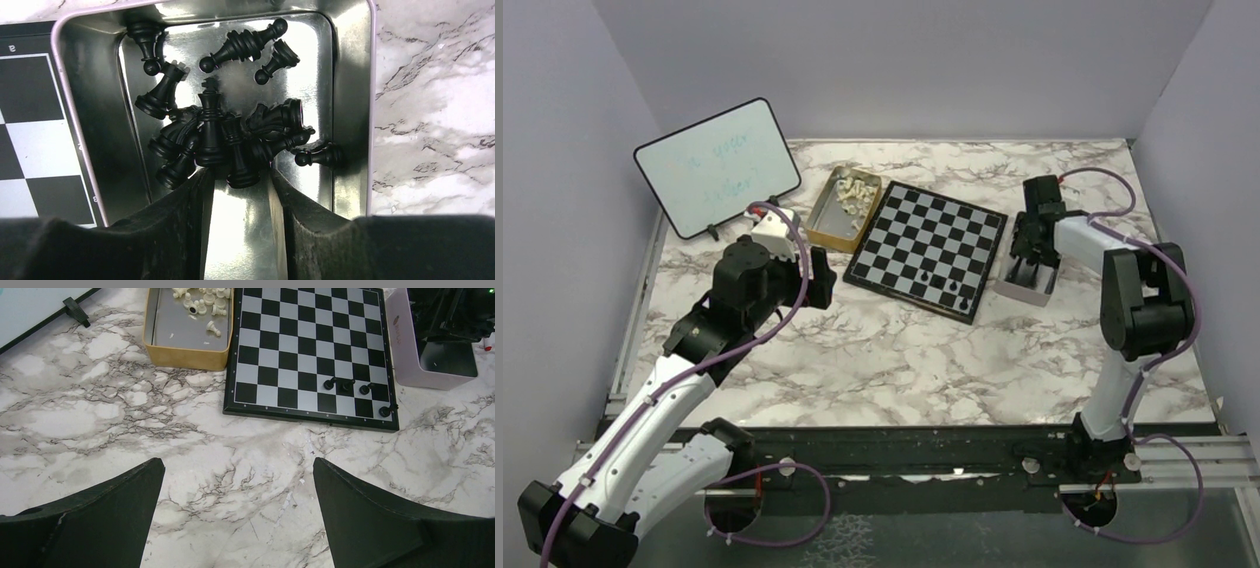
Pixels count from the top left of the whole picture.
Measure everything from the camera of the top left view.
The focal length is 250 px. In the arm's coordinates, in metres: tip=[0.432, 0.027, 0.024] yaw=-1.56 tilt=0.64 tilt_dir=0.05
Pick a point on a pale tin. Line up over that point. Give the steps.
Pale tin: pixel (76, 116)
Going straight down, the gripper lands at: (240, 173)
Offset right in the image: about -0.059 m
Offset up in the image: about 0.041 m
Image right, in the arm's axes = (cos(yaw), sin(yaw)) = (cos(-1.56), sin(-1.56)) = (0.011, -1.000)
Image up, in the arm's axes = (-sin(yaw), cos(yaw)) = (1.000, 0.011)
Move = offset right * image right + offset up * image up = -0.059 * (0.011, -1.000) + 0.041 * (1.000, 0.011) = (0.040, 0.059) m
New position = tip + move = (0.432, 0.027) + (0.040, 0.059) = (0.472, 0.086) m
Length of the move = sqrt(0.040^2 + 0.059^2) = 0.071 m
Lined up already (within 0.02 m)? 0.071 >= 0.02, so no
